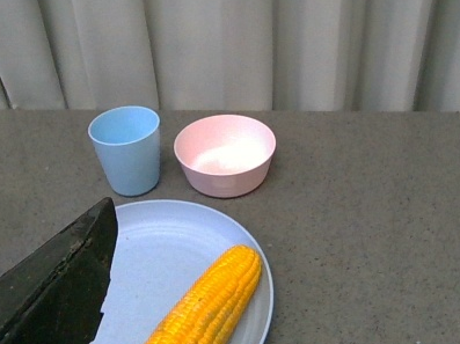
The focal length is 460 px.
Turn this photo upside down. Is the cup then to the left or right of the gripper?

Right

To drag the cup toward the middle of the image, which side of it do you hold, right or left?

Right

